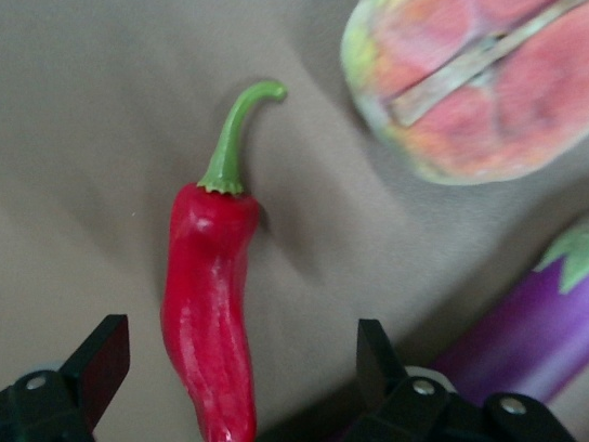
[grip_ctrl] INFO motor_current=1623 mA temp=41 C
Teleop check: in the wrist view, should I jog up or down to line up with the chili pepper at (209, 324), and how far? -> Up 1.0 cm.
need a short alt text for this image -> Wrist-camera view of a glossy red chili pepper above black gripper jaws.
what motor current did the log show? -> 1623 mA
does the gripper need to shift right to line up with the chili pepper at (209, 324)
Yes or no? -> No.
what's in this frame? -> A red chili pepper with a green stem lies on a plain beige-grey surface, with part of a purple eggplant-like item and a round pinkish object to the right and black gripper parts along the bottom.
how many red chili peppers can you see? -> There is one red chili pepper.
